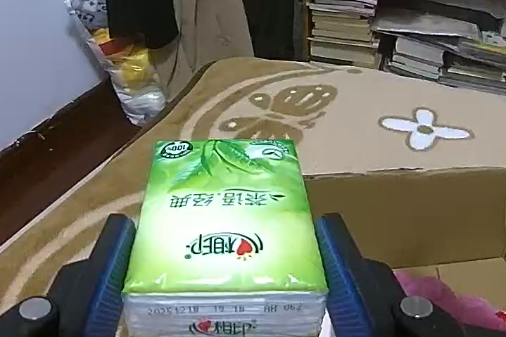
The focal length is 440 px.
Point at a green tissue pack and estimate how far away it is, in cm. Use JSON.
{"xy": [224, 261], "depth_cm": 10.3}
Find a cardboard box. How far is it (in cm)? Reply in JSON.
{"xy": [440, 223], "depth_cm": 28.5}
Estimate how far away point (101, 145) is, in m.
1.33
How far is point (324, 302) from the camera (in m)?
0.10
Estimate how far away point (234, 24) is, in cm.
120.1
